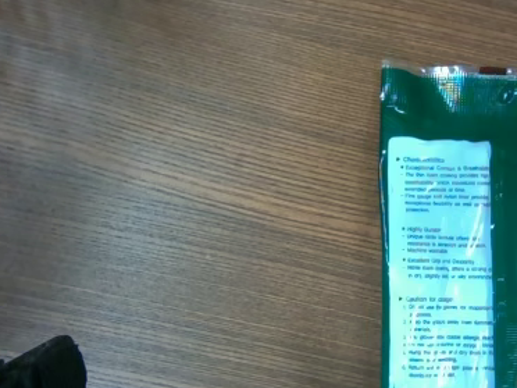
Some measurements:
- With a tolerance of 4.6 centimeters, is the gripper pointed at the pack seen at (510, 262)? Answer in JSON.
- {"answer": false}
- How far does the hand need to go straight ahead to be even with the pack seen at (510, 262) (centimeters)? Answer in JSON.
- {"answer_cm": 11.7}
